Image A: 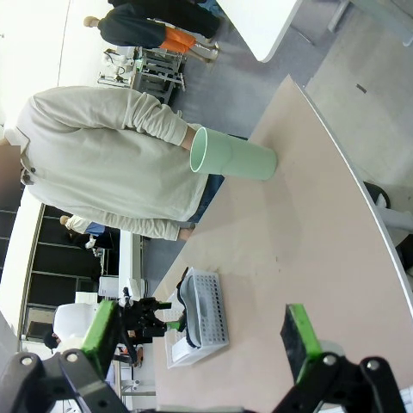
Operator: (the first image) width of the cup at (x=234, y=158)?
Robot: approximately 2.8 inches
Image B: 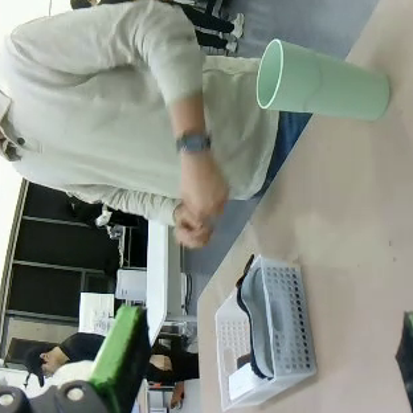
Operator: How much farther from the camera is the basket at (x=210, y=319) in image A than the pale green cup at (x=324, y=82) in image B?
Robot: 5.5 inches
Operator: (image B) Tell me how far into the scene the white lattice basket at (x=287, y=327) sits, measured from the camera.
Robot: approximately 27.9 inches
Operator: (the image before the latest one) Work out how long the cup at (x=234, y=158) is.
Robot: approximately 6.8 inches
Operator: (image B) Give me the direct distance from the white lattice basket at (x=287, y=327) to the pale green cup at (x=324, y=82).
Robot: approximately 14.9 inches
